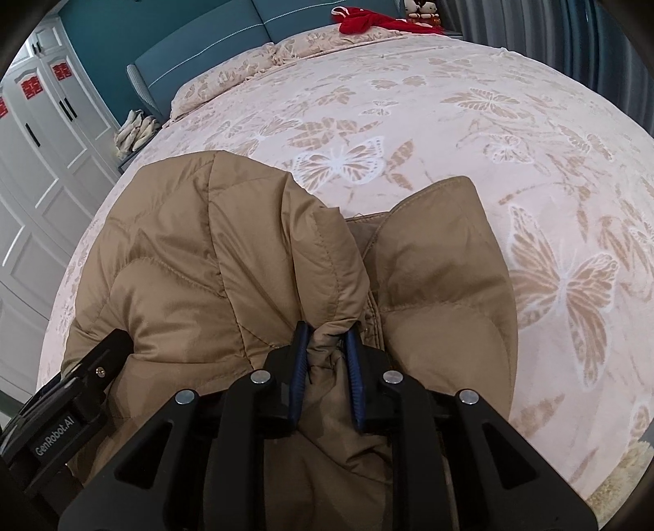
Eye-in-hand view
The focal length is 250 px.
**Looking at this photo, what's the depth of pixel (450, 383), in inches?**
3.2

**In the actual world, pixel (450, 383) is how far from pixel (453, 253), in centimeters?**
5.7

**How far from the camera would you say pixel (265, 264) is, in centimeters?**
11.2

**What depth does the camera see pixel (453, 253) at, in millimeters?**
105

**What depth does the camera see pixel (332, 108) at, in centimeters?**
35.7

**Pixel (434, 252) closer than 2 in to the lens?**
No

